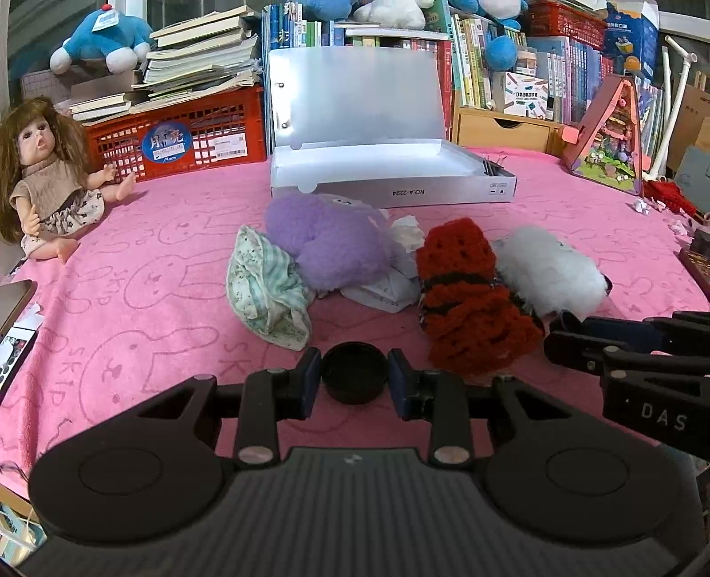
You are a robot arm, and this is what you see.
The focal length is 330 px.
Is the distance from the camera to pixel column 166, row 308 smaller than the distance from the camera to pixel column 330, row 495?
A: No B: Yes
A

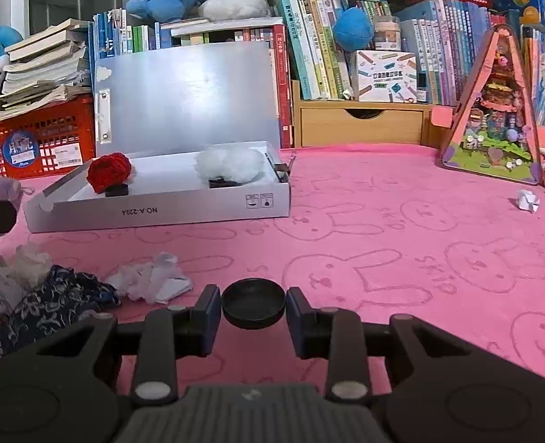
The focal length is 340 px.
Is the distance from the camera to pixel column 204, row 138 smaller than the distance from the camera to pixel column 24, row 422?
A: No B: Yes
A

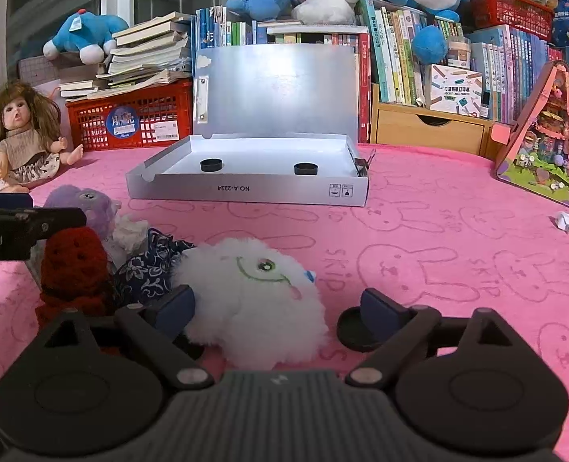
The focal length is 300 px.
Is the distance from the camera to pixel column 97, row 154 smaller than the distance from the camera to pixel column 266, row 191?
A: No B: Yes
A

